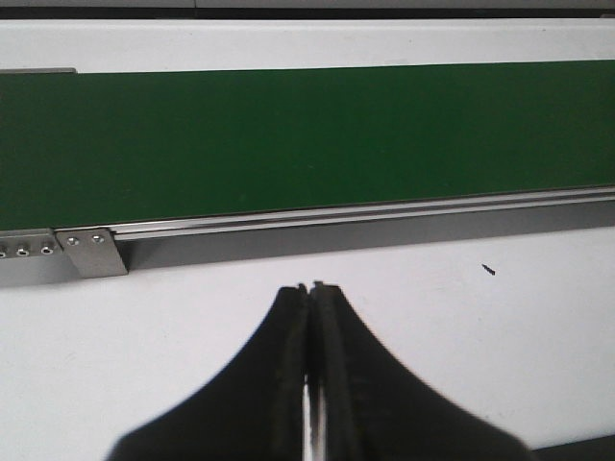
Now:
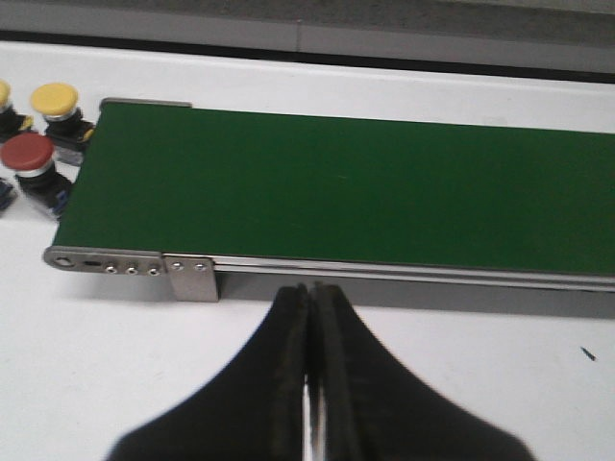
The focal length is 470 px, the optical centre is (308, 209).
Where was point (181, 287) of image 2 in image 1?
[83, 263]
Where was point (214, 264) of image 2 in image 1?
[114, 234]
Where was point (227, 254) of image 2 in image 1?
[124, 221]
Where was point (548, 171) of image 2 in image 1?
[442, 106]
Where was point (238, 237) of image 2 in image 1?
[136, 204]
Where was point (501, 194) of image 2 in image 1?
[399, 133]
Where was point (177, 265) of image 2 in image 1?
[72, 240]
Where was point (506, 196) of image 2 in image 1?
[404, 134]
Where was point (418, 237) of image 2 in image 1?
[321, 183]
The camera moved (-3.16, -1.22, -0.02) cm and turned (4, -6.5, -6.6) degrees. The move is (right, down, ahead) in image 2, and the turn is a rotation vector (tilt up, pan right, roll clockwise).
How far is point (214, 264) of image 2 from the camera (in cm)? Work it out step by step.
Match in image 1: (114, 234)
Lens distortion: small
With the camera's turn undone = (114, 234) rotated by (-4, 6.5, 6.6) degrees = (170, 247)
Shift in x = 170 - 214 = -44 px
Pixels from centre = 170 - 308 = -138 px
Depth = (focal length * move right - pixels from centre * move ahead) / shift = (470 * (-3.16) - (-138) * (-0.02)) / (-44) = (-1485.2 - 2.76) / (-44) = -1487.96 / (-44) = 33.8 cm
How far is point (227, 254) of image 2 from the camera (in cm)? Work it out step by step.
Match in image 1: (124, 221)
Lens distortion: small
With the camera's turn undone = (124, 221) rotated by (-4, 6.5, 6.6) degrees = (181, 235)
Shift in x = 181 - 227 = -46 px
Pixels from centre = 181 - 308 = -127 px
Depth = (focal length * move right - pixels from centre * move ahead) / shift = (470 * (-3.16) - (-127) * (-0.02)) / (-46) = (-1485.2 - 2.54) / (-46) = -1487.74 / (-46) = 32.3 cm
